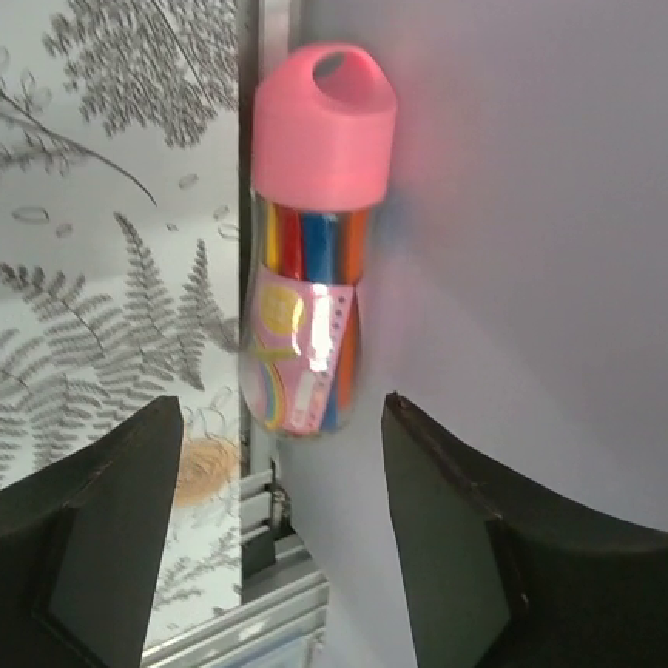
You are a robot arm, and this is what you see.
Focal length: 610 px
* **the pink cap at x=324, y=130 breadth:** 3.9 cm
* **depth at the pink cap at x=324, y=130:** 16.4 cm
